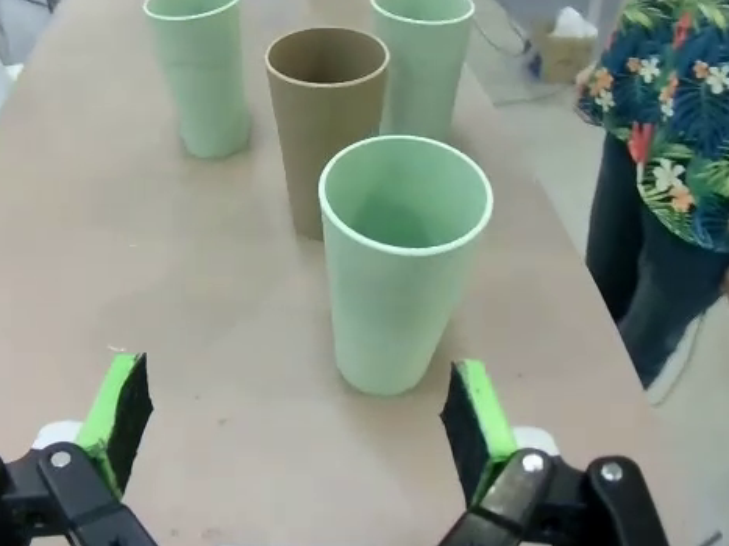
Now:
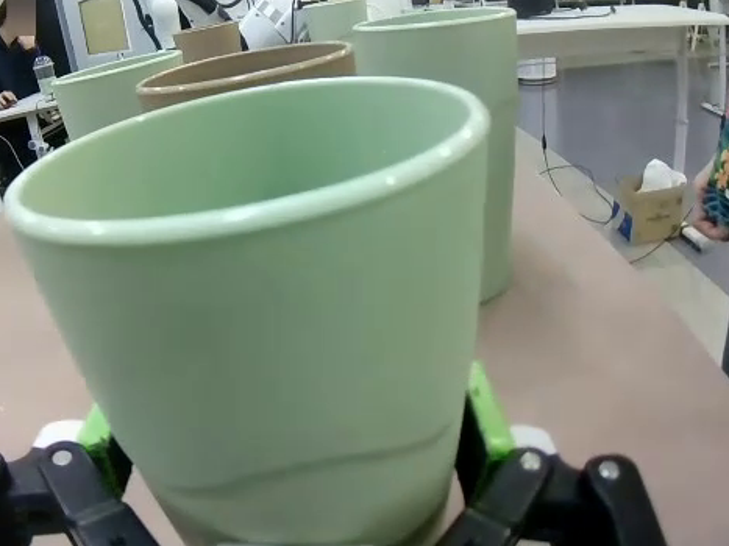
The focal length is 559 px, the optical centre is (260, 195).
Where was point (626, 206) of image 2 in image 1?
[538, 46]
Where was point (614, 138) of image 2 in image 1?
out of view
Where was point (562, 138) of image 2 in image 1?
out of view
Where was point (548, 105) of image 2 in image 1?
out of view
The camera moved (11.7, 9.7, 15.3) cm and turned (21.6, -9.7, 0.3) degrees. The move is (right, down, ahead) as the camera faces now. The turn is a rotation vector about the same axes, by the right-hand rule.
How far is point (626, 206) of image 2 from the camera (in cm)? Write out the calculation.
In image 1: (538, 46)
Lens distortion: too large to triangulate
Depth: about 181.4 cm
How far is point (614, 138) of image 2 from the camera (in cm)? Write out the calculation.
In image 1: out of view, so can't triangulate
Depth: about 286.3 cm
